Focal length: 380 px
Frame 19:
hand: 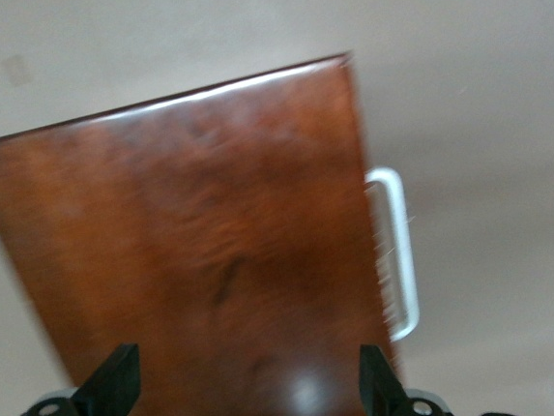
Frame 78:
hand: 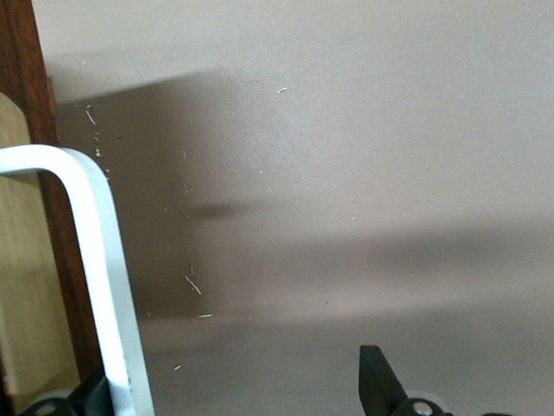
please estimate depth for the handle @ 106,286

0.116 meters

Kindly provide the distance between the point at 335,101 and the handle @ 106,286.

0.182 meters

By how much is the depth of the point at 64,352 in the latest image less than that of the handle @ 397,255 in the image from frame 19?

0.364 meters

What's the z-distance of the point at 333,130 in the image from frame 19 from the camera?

0.240 meters

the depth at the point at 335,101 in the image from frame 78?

0.242 meters

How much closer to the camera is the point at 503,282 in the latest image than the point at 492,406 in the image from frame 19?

0.344 meters

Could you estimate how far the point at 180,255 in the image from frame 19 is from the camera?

0.258 meters

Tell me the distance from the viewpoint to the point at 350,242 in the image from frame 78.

0.251 meters

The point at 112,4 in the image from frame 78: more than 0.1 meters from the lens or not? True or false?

True

